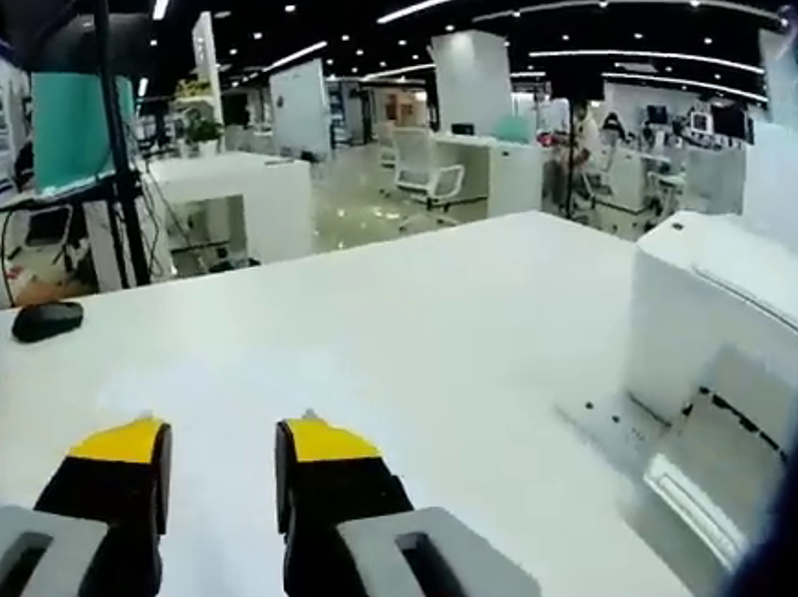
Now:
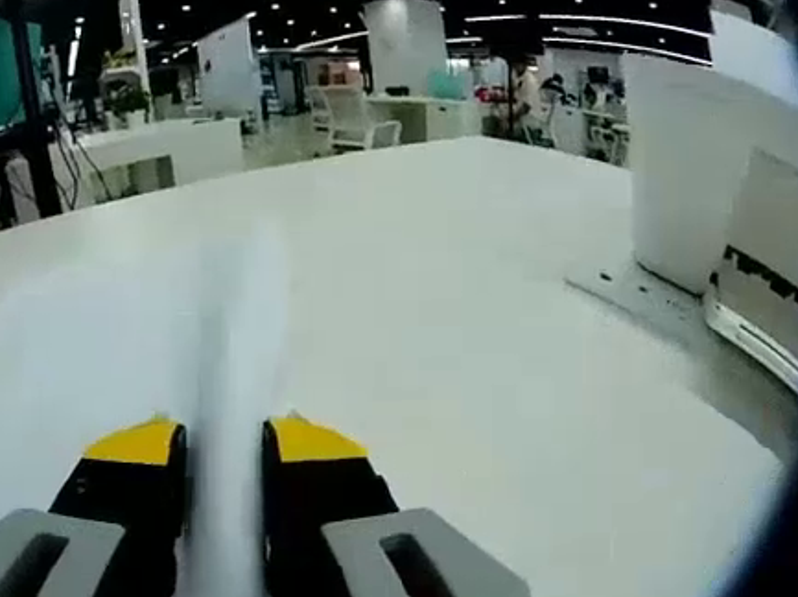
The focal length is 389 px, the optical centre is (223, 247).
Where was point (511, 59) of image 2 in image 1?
[572, 101]
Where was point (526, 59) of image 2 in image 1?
[585, 104]
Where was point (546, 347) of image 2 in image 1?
[509, 463]
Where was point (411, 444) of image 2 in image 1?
hidden
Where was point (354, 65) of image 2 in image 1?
[421, 96]
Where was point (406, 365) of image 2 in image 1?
[410, 467]
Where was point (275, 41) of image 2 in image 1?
[344, 70]
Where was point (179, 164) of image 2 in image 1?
[250, 203]
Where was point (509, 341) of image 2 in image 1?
[485, 456]
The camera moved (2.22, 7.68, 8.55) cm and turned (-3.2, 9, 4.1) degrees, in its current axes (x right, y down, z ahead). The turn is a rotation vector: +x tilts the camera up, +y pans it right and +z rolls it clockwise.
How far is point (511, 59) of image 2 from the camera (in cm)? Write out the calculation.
In image 1: (572, 101)
Lens distortion: too large to triangulate
Estimated depth ~ 254.6 cm
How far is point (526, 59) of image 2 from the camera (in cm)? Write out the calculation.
In image 1: (585, 104)
Lens distortion: too large to triangulate
Estimated depth ~ 242.6 cm
